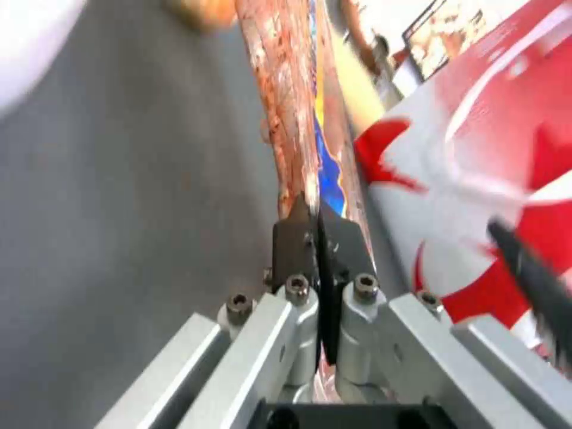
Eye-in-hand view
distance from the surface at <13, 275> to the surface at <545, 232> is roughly 14.2 inches
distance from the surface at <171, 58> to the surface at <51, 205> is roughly 4.6 inches
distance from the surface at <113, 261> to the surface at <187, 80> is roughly 4.6 inches
